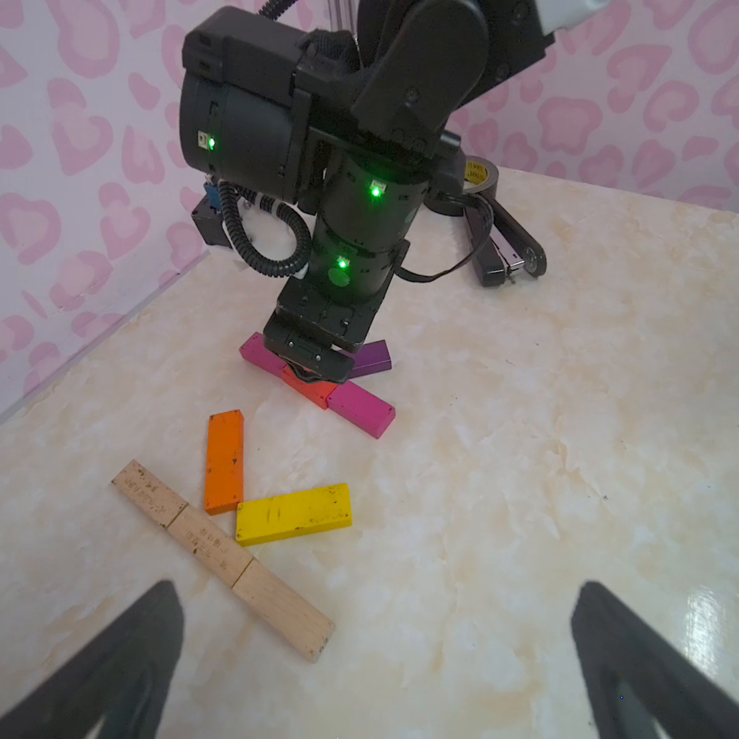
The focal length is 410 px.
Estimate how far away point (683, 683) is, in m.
0.064
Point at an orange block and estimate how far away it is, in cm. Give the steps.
Position in the image: (225, 460)
Endpoints: (223, 512), (224, 413)
Apparent span = √((224 - 223)² + (512 - 413)²) = 99 px
Physical span ≈ 8.8 cm
Depth = focal length × physical span / apparent span = 410 × 8.8 / 99 = 36.4 cm
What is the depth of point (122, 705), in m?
0.078
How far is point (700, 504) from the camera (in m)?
0.317
